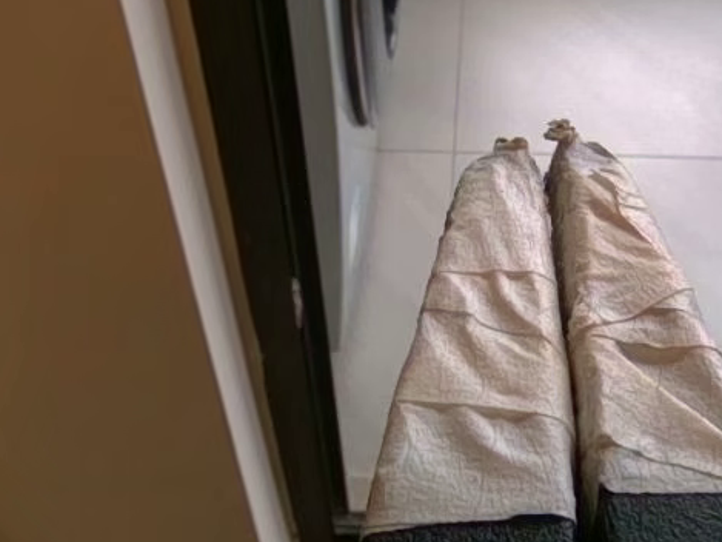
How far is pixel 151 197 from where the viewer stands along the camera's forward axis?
1.822ft

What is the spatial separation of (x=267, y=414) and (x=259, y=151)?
0.270m

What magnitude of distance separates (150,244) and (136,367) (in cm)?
11.3

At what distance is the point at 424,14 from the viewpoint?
6.006 feet

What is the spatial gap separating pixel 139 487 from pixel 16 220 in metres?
0.263

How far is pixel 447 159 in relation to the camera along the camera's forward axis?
61.35 inches

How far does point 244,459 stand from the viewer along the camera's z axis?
75.2 centimetres

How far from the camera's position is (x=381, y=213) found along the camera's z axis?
1483 millimetres

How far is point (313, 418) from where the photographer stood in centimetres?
83.9

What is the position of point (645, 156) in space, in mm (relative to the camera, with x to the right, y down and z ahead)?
(452, -179, 1537)

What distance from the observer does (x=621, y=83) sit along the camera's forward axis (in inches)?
65.49

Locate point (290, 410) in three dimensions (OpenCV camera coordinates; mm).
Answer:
(-54, 113, 829)

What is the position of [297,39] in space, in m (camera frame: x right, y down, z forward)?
(-0.055, -0.213, 0.930)

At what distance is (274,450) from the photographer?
0.860m

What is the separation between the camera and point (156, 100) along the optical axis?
53.1 cm
